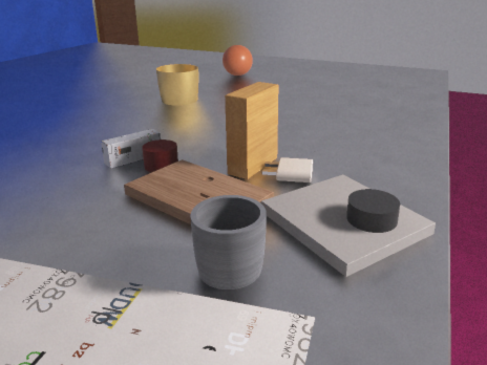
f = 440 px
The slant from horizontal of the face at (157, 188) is 0 degrees.
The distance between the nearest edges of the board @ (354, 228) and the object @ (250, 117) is 6.7 cm.
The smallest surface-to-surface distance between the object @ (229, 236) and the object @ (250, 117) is 13.3 cm.
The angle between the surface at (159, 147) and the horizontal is 1 degree.
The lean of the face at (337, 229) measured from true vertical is 90 degrees.
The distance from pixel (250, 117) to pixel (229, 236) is 19.7 cm.
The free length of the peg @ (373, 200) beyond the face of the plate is 1.9 cm.
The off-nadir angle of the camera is 63 degrees.
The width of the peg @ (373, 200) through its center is 4.6 cm.
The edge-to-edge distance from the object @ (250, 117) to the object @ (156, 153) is 6.5 cm.
